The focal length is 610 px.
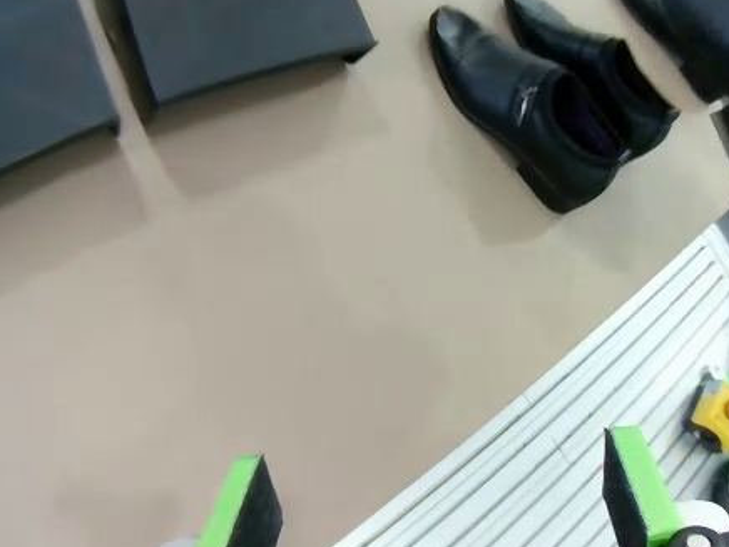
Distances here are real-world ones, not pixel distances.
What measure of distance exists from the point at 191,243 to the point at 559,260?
36.3cm

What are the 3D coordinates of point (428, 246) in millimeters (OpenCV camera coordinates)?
(59, -25, 559)

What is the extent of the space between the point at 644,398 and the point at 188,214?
24.71 inches

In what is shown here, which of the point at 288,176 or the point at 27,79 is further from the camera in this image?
the point at 288,176

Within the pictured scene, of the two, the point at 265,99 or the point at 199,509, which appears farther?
the point at 265,99

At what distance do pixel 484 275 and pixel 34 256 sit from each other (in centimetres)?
39.8

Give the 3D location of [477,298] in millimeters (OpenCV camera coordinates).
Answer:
(104, 23, 558)

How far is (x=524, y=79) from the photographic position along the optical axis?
1.891 ft

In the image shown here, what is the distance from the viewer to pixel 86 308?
1.437 feet

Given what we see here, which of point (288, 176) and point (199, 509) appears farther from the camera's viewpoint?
point (288, 176)

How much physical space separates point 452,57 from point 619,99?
19.5 centimetres

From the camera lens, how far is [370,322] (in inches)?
20.22

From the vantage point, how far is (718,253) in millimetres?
911

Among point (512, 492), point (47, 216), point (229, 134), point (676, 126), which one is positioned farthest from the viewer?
point (676, 126)

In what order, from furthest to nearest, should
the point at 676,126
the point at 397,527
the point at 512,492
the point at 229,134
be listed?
the point at 676,126 > the point at 512,492 > the point at 397,527 > the point at 229,134

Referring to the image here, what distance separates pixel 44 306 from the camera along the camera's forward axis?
1.400 ft

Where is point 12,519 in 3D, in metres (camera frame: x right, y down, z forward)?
(-0.260, 0.174, 0.366)

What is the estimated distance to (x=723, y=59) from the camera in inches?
14.80

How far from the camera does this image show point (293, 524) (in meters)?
0.43

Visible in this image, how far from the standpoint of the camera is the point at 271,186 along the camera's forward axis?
52.7 cm

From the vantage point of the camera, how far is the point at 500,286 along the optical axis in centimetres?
57.1

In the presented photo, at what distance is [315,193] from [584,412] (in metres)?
0.44

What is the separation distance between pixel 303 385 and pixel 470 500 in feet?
0.91
